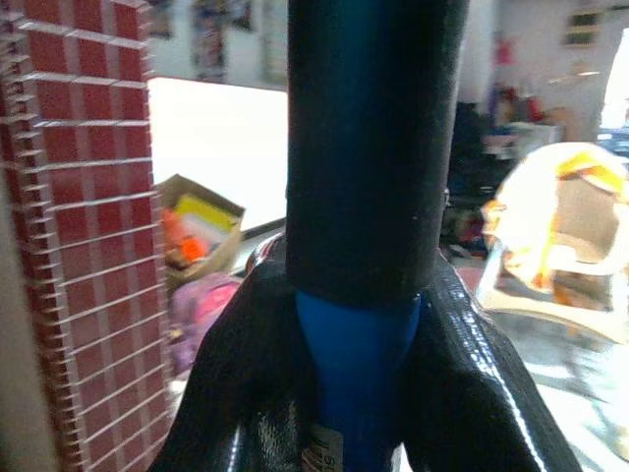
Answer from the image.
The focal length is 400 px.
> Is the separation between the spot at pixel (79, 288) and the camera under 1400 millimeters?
Yes
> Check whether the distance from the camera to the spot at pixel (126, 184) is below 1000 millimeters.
Yes
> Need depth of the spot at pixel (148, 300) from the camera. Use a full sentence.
The spot at pixel (148, 300) appears at a camera distance of 653 millimeters.
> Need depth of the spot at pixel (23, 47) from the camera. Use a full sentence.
The range from the camera to the spot at pixel (23, 47) is 443 millimeters.
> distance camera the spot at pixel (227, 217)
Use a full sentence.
The spot at pixel (227, 217) has a depth from the camera of 1166 millimeters.
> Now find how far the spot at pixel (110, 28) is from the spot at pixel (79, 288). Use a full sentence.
The actual distance between the spot at pixel (79, 288) and the spot at pixel (110, 28) is close to 353 millimeters.
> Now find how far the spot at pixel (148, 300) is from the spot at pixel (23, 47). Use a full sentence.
Going straight from the spot at pixel (23, 47) to the spot at pixel (148, 300) covers 386 millimeters.
